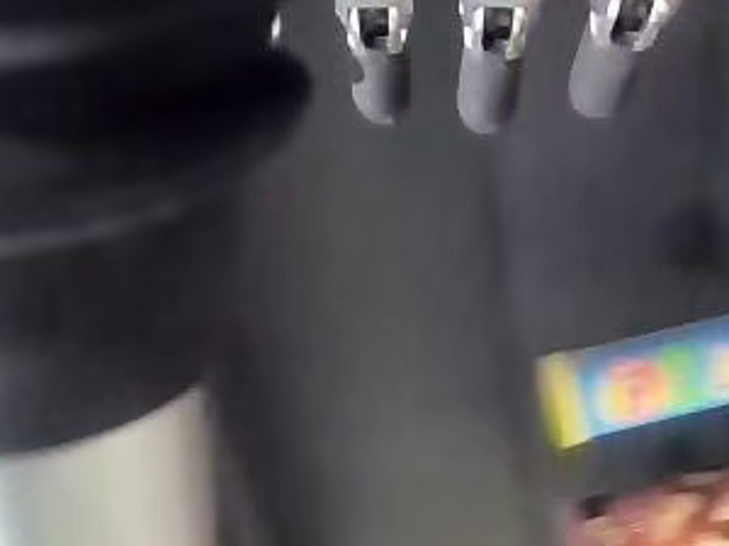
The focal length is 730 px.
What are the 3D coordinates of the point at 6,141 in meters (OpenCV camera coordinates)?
(-0.025, -0.009, 0.052)

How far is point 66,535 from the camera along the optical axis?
72mm

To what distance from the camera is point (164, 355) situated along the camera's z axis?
2.75 inches

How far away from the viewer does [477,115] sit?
0.635 feet

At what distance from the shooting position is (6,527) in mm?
71

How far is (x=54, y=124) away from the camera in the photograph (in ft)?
0.173

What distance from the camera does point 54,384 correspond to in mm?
64

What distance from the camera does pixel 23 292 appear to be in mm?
59

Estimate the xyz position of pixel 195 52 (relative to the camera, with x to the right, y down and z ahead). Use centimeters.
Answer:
(-1.3, -1.7, 5.7)

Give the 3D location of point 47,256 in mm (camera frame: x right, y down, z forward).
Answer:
(-24, -1, 57)

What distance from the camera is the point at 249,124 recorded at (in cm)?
6.2

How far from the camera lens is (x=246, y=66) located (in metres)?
0.061
